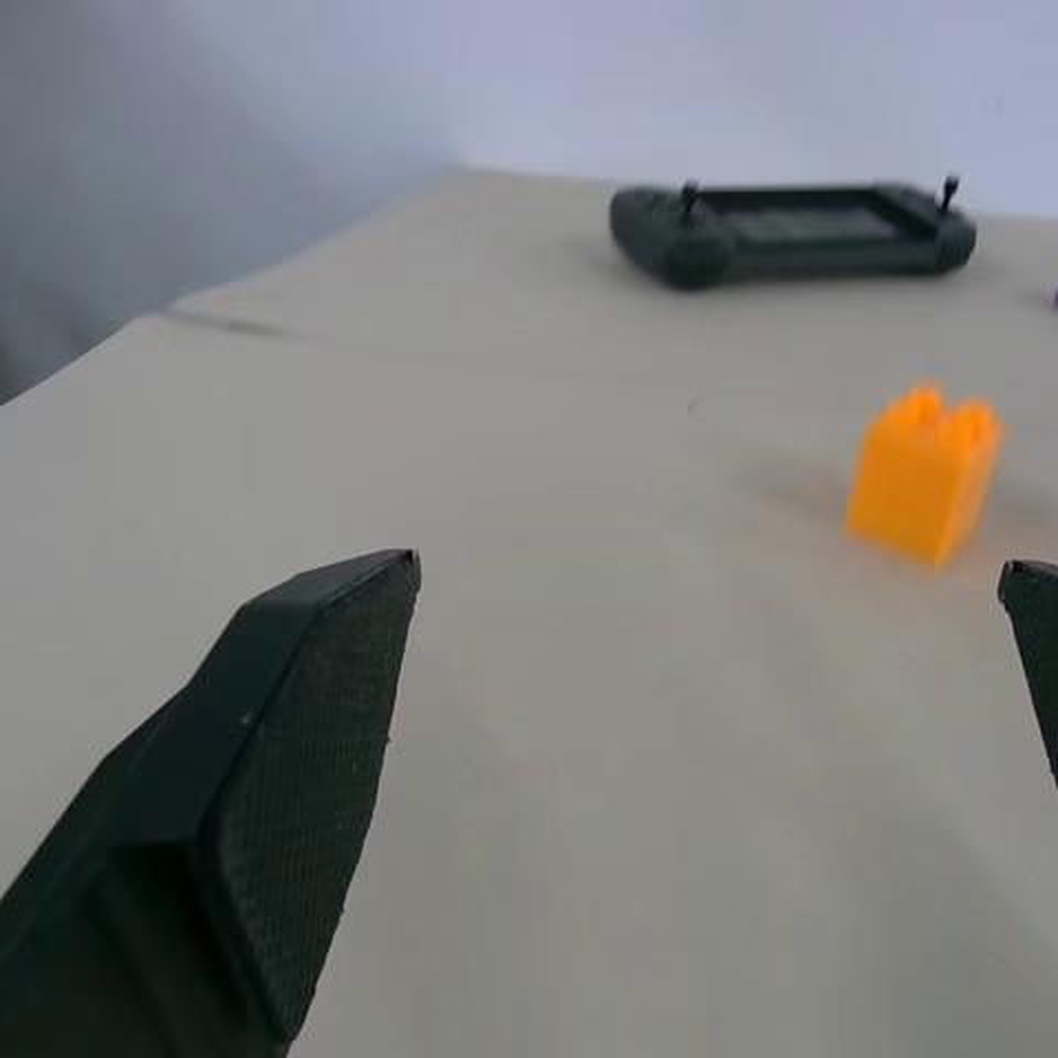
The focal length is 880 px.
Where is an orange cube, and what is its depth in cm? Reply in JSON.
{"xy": [924, 468], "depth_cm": 24.7}
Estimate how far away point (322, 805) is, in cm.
7.2
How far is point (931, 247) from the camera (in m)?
0.49
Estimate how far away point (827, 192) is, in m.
0.54
